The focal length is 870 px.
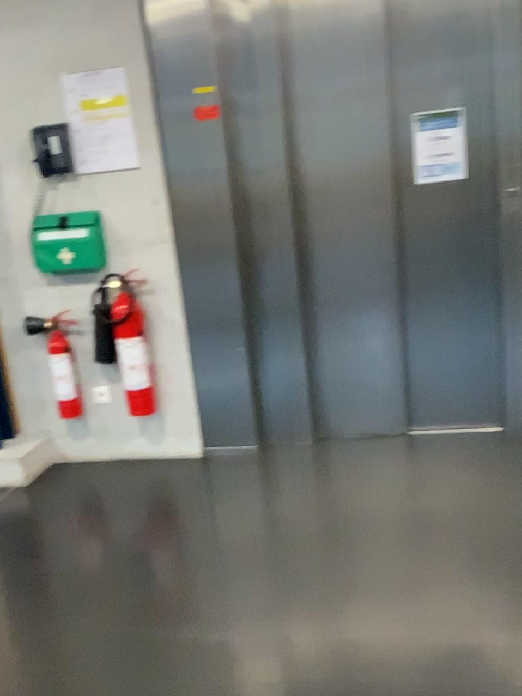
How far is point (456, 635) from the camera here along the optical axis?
2.47 meters

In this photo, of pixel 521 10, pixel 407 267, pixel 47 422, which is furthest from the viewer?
pixel 47 422

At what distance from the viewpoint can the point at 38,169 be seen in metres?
4.02

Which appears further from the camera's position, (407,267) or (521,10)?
(407,267)

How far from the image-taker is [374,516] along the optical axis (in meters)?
3.30

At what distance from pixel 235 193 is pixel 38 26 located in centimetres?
111

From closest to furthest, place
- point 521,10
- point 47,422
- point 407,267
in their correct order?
point 521,10, point 407,267, point 47,422

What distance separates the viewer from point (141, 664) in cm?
249

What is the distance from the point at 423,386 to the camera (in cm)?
420

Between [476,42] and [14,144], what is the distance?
6.81ft

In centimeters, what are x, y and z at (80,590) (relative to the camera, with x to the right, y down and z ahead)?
(-63, 84, 297)

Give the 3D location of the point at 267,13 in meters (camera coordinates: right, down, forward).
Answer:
(0.03, -1.42, 3.82)

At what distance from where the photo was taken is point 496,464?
372 cm

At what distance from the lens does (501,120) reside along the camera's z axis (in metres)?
3.82

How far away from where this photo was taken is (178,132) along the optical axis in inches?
152

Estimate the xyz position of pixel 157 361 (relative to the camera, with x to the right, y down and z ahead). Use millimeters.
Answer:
(-488, 65, 4133)

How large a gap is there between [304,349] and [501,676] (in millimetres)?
2128

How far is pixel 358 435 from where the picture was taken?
428 cm

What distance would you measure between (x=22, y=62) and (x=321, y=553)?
8.22 feet

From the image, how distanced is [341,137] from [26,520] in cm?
215

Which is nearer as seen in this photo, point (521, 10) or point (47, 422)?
point (521, 10)

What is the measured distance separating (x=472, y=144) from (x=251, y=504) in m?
1.83
